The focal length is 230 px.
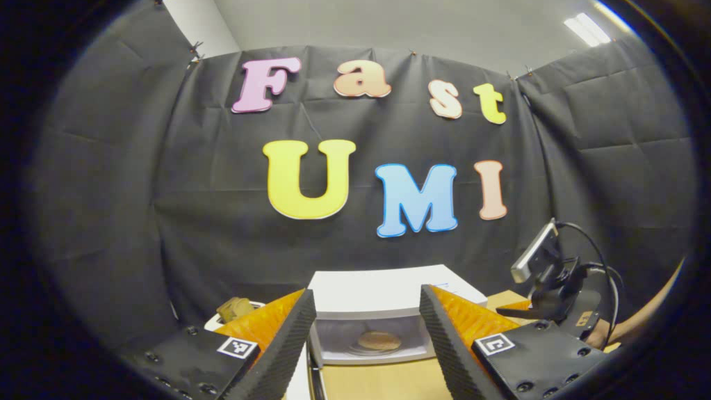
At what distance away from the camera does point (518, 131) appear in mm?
949

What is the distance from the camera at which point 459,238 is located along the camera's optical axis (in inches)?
34.16

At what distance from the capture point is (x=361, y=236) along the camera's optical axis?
79.4 cm

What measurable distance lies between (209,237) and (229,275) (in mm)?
168

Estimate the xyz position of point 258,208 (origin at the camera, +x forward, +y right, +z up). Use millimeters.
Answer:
(720, -336, -35)

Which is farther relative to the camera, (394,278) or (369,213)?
(369,213)

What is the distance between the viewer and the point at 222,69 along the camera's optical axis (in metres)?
0.726

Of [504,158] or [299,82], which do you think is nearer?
[299,82]

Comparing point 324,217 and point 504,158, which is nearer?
point 324,217

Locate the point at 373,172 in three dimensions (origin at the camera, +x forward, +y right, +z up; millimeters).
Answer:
(834, 68, 117)

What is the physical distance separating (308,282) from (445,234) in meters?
0.580

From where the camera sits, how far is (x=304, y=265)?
0.733m

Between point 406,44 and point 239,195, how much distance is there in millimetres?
2315

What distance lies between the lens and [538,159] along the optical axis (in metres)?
0.861

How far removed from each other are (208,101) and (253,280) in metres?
0.835

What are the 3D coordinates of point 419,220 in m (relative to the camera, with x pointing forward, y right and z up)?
(0.843, 0.250, -0.095)

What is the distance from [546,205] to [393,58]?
46.28 inches

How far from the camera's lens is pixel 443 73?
957 mm

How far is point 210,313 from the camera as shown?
62.7 centimetres

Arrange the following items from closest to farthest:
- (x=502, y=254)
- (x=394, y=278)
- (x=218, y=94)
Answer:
(x=394, y=278), (x=218, y=94), (x=502, y=254)

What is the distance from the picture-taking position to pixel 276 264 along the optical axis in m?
0.711

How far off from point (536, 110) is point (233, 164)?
1.591 metres

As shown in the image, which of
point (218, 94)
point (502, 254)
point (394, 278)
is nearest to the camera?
point (394, 278)
